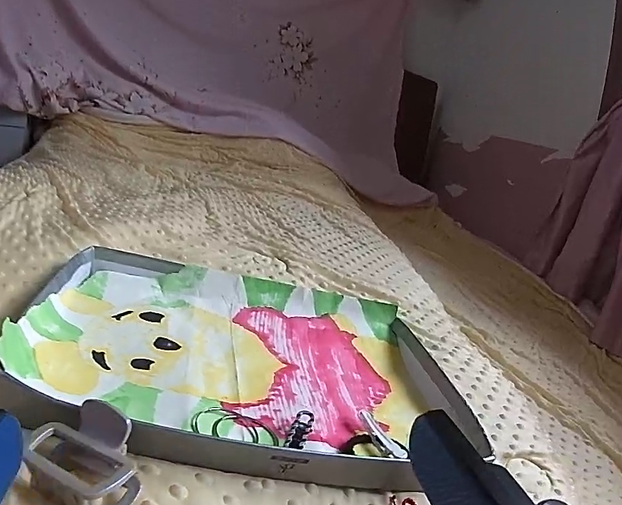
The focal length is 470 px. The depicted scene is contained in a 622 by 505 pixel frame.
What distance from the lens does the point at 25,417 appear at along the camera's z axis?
0.724ft

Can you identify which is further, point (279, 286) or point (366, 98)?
point (366, 98)

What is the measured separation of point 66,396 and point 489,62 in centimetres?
183.6

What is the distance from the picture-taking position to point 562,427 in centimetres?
57.3

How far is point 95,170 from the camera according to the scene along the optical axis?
842mm

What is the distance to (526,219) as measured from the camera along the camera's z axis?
1.370 m

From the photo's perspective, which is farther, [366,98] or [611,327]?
[366,98]

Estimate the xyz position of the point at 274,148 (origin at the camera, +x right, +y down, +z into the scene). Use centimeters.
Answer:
(-9.7, -29.8, 131.8)

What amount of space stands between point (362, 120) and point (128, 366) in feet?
5.289

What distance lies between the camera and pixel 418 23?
1.795 m

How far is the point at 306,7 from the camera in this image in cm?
164.1

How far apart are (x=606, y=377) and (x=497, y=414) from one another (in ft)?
1.735

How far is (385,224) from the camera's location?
1381 millimetres

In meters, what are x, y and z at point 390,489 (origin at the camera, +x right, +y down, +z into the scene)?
(0.060, 0.158, 0.286)

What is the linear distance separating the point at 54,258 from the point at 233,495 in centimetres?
31.6

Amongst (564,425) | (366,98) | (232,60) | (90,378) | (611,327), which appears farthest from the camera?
(366,98)

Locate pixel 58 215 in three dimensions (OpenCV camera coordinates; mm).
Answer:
(-326, -52, 547)

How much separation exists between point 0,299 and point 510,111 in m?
1.645

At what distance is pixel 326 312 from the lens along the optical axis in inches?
19.75

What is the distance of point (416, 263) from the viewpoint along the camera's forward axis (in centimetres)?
109.7

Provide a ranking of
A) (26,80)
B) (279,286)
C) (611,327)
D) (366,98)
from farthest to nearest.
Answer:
(366,98) > (26,80) > (611,327) > (279,286)

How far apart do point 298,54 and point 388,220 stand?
72.6 centimetres

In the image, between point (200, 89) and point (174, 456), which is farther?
point (200, 89)
